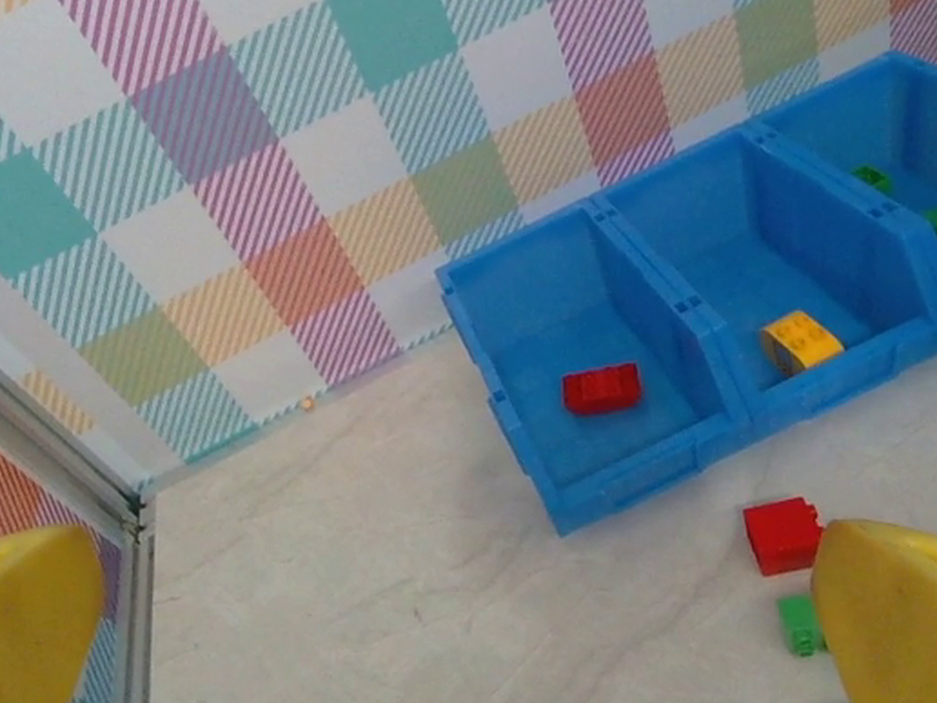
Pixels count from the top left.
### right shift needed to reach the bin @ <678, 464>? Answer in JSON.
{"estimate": true}

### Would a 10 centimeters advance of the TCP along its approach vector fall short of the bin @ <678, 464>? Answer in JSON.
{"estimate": true}

